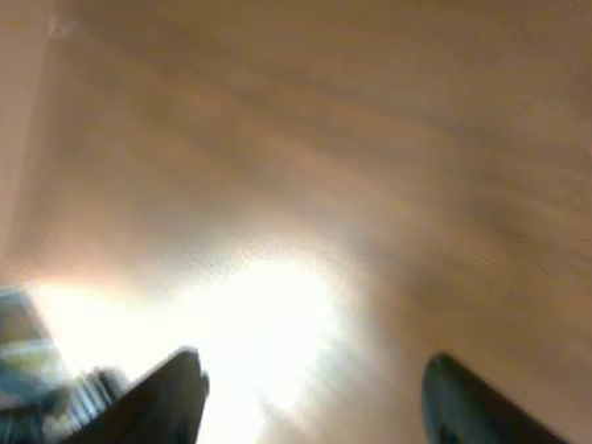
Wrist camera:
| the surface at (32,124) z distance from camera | 28.3 inches |
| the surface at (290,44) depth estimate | 13.1 inches |
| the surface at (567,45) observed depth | 7.5 inches |
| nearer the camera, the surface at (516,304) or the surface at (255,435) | the surface at (516,304) |
